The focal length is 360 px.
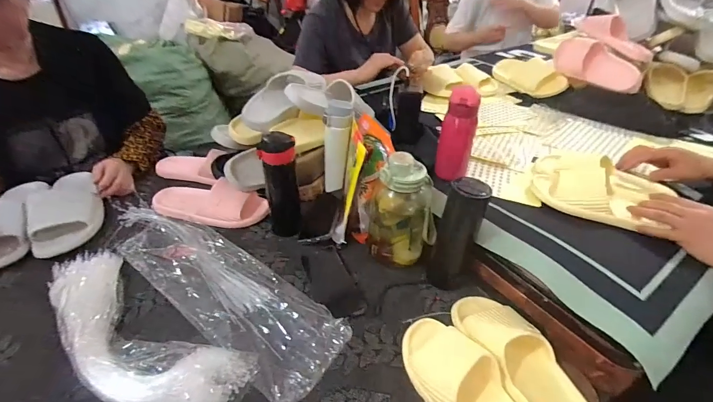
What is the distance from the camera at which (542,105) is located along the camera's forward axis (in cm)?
103.8

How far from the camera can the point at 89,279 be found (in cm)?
58.2

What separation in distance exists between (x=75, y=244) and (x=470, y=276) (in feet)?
2.502

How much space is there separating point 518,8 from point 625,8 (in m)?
0.710

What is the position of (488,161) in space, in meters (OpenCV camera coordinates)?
(0.292, -0.088, 0.792)

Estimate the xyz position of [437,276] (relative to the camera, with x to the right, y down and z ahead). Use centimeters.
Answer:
(14.4, 13.4, 63.5)

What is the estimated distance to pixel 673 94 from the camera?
100.3cm

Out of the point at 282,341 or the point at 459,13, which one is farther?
the point at 459,13

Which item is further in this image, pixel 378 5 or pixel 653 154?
pixel 378 5

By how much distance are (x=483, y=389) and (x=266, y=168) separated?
0.494 m

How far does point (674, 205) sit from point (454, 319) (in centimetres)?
40.7

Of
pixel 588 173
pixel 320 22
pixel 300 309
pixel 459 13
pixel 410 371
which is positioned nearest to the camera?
pixel 410 371

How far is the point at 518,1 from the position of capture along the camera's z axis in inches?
66.32

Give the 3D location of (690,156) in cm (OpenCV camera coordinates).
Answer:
(61.4, -8.2, 65.8)

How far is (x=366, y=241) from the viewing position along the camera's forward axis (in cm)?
72.6

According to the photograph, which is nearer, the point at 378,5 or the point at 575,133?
the point at 575,133

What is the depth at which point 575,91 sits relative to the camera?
40.08 inches

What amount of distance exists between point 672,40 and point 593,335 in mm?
1035

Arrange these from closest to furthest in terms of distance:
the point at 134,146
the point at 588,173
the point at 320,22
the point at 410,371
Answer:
the point at 410,371 → the point at 588,173 → the point at 134,146 → the point at 320,22

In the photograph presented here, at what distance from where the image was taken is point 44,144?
2.886 feet

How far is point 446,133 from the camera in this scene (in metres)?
0.696

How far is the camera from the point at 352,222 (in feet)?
2.393

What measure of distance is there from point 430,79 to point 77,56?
37.06 inches
